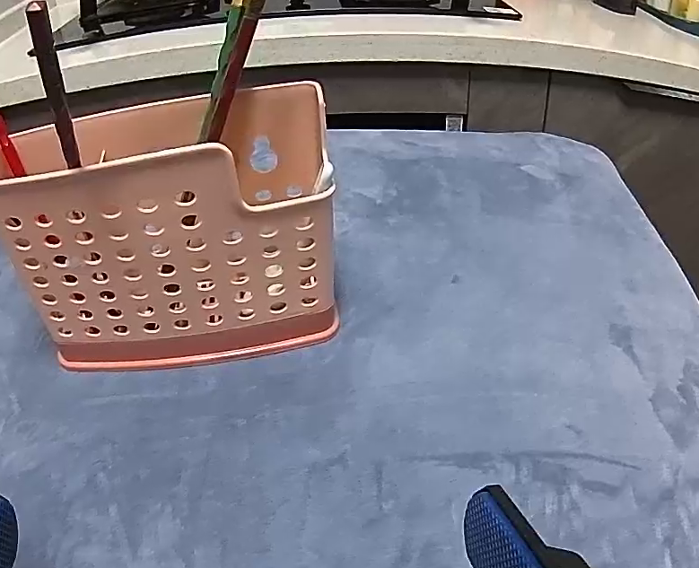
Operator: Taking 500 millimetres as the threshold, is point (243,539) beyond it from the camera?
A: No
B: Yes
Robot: A
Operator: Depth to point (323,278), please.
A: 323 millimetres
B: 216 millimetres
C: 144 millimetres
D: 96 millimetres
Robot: A
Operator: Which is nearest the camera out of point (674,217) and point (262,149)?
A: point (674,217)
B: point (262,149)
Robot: B
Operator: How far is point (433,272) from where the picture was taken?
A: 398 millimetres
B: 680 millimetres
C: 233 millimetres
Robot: A
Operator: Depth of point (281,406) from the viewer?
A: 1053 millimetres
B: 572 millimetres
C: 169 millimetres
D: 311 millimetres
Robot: D
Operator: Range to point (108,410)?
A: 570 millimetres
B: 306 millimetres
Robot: B
